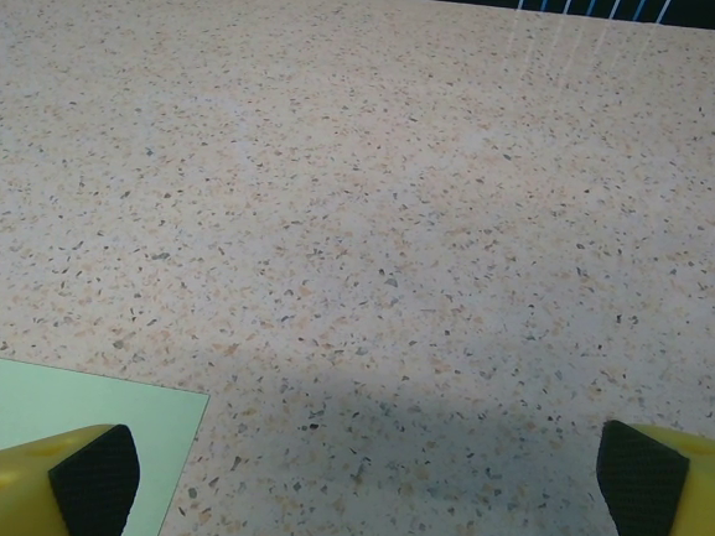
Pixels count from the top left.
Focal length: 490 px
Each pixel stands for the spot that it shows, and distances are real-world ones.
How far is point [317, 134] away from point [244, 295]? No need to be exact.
11 centimeters
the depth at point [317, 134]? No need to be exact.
27 centimeters
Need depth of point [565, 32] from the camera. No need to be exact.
35 centimeters
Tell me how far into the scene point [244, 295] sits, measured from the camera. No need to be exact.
20 centimeters
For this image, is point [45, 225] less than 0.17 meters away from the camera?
No
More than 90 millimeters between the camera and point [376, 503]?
Yes
